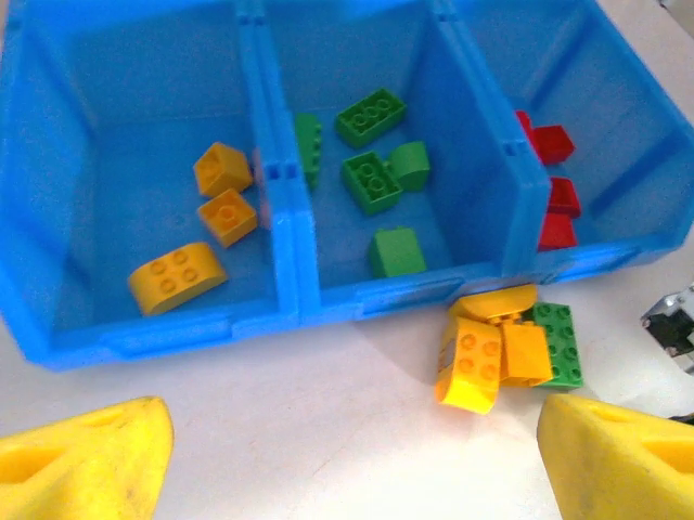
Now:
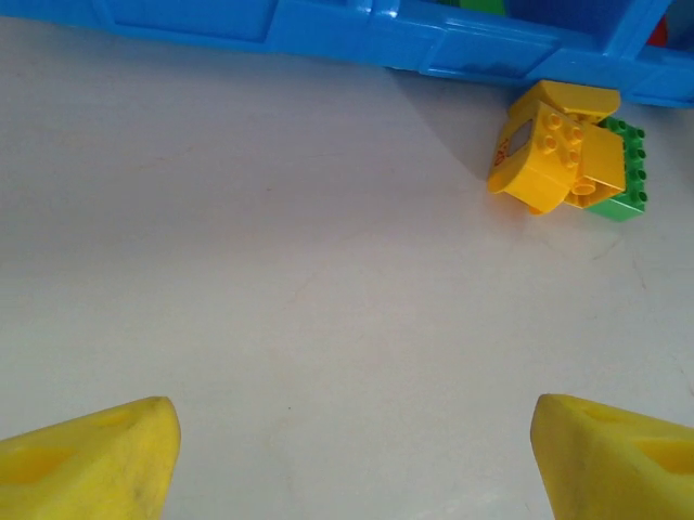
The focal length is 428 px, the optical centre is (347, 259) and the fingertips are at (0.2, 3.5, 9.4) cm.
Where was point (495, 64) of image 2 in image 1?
[416, 299]
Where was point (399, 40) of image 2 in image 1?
[329, 314]
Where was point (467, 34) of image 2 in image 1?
[380, 297]
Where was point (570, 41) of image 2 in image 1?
[472, 275]
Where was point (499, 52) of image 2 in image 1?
[414, 295]
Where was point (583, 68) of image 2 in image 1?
[492, 284]
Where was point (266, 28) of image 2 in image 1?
[230, 330]
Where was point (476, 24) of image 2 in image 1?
[387, 287]
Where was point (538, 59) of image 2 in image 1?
[450, 289]
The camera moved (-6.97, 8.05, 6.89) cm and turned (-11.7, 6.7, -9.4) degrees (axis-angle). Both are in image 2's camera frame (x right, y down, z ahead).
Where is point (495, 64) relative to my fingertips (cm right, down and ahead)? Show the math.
Match in image 1: (416, 299)
Lens distortion: small
With the camera's turn undone = (416, 299) rotated by (11.7, -6.7, 9.4) degrees = (365, 218)
Parallax in y = 218 − 64 = 154 px
Pixels from centre = 218 − 259 = -41 px
Depth = (focal length × move down − pixels from centre × move ahead) / parallax = (428 × 8.05 − (-41) × 6.89) / 154 = (3445.4 − (-282.49)) / 154 = 3727.89 / 154 = 24.2 cm
Right of the camera ≈ 8.4 cm
Down from the camera ≈ -11.2 cm
From the fingertips = (right, down, depth) − fingertips = (8.4, -11.2, 24.2) − (0.2, 3.5, 9.4) = (8.2, -14.7, 14.8) cm
Is that point where the fingertips would close? no
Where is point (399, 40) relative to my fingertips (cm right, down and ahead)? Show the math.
Match in image 1: (329, 314)
Lens distortion: small
With the camera's turn undone = (329, 314) rotated by (11.7, -6.7, 9.4) degrees = (277, 219)
Parallax in y = 219 − 40 = 179 px
Pixels from centre = 219 − 259 = -40 px
Depth = (focal length × move down − pixels from centre × move ahead) / parallax = (428 × 8.05 − (-40) × 6.89) / 179 = (3445.4 − (-275.6)) / 179 = 3721 / 179 = 20.8 cm
Right of the camera = (x − centre x) × depth / focal length = (399 − 347) × 20.8 / 428 = 2.5 cm
Down from the camera = (y − centre y) × depth / focal length = (40 − 259) × 20.8 / 428 = -10.6 cm
From the fingertips = (right, down, depth) − fingertips = (2.5, -10.6, 20.8) − (0.2, 3.5, 9.4) = (2.3, -14.1, 11.4) cm
Is that point where the fingertips would close? no
